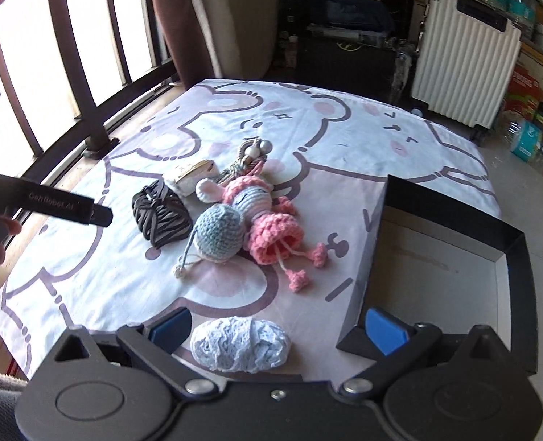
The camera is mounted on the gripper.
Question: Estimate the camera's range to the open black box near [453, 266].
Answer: 267 mm.

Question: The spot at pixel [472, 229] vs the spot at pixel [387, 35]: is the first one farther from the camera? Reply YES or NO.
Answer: NO.

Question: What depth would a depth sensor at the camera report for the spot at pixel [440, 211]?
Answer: 264 mm.

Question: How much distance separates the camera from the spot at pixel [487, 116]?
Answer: 699 mm.

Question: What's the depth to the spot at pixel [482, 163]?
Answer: 416 mm.

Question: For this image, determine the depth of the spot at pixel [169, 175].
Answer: 334 mm.

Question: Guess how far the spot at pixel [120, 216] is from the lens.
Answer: 336 mm.

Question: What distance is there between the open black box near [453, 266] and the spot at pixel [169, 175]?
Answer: 375 mm.

